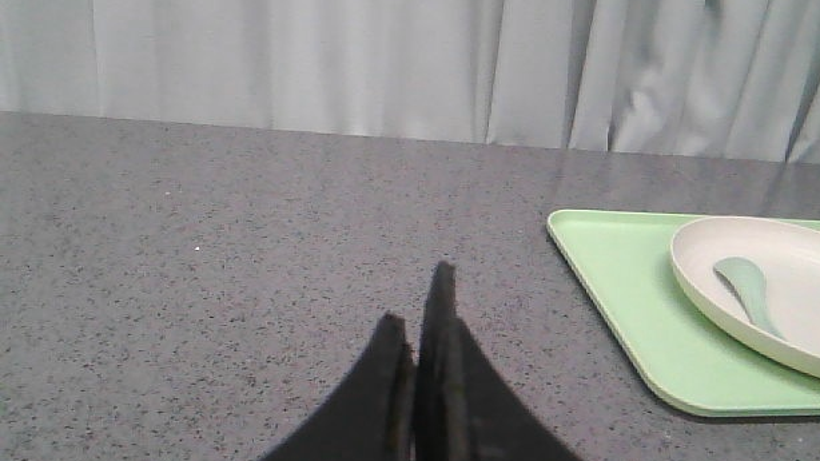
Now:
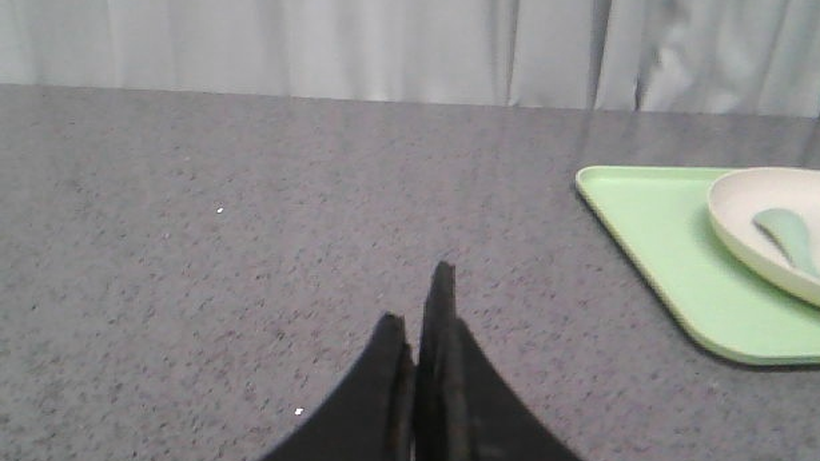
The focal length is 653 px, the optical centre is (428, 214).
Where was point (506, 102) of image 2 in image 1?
[484, 139]
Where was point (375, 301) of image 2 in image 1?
[347, 346]
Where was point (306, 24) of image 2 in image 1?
[289, 60]
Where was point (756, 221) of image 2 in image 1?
[716, 270]
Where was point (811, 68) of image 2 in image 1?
[777, 114]
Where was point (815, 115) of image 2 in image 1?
[780, 160]
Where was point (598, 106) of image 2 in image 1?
[572, 146]
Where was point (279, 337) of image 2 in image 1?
[251, 384]
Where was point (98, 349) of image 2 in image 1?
[72, 394]
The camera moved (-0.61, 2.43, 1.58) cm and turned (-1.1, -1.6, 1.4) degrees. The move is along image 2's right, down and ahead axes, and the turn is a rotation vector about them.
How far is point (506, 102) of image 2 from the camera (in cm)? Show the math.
Same point in image 1: (484, 139)
Lens distortion: small
With the camera's turn undone = (484, 139) rotated by (1.1, 1.6, -1.4) degrees = (501, 124)
Disparity in y = 124 − 102 = 22 px
Pixels from centre = 124 − 214 = -90 px
Depth = (focal length × move down − pixels from centre × move ahead) ÷ disparity = (653 × 2.43 − (-90) × 1.58) ÷ 22 = (1586.79 − (-142.2)) ÷ 22 = 1728.99 ÷ 22 = 78.6 cm
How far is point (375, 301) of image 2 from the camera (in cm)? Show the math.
Same point in image 1: (347, 346)
Lens distortion: small
With the camera's turn undone = (347, 346) rotated by (1.1, 1.6, -1.4) degrees = (369, 334)
Disparity in y = 334 − 301 = 33 px
Pixels from centre = 334 − 214 = 120 px
Depth = (focal length × move down − pixels from centre × move ahead) ÷ disparity = (653 × 2.43 − 120 × 1.58) ÷ 33 = (1586.79 − 189.6) ÷ 33 = 1397.19 ÷ 33 = 42.3 cm
